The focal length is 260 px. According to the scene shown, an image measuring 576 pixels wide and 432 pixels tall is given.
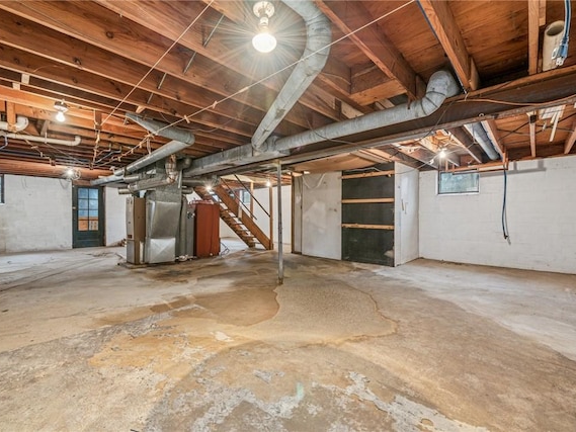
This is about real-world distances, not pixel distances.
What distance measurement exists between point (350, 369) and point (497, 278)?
391 cm

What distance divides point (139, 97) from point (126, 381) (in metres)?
2.39

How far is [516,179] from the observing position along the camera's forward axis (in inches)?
204

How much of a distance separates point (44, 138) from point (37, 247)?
562 centimetres

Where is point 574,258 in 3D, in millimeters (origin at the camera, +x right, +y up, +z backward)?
(4875, -728, -4684)

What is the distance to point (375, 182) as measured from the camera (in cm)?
543

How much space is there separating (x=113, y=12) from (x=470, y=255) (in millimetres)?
6619

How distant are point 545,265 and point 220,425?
6.14 metres

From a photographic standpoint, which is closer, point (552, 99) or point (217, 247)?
point (552, 99)

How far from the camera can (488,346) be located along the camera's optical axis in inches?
83.4

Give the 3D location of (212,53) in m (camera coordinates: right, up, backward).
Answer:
(-0.52, 1.10, -1.74)

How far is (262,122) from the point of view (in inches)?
100.0

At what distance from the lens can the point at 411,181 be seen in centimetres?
582

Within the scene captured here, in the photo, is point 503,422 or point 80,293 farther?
point 80,293

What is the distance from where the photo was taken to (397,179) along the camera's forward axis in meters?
5.20

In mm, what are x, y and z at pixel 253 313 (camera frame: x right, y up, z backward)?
(-366, -1011, -2690)

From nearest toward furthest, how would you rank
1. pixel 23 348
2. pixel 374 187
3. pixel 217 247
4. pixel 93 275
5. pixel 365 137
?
pixel 23 348, pixel 365 137, pixel 93 275, pixel 374 187, pixel 217 247

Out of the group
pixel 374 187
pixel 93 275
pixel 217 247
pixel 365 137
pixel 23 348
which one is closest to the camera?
pixel 23 348

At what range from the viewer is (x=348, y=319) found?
2.57 m

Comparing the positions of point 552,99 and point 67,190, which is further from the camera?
point 67,190

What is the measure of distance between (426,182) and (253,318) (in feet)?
17.3

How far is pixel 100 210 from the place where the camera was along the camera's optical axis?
806cm

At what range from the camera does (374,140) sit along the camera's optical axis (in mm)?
2975
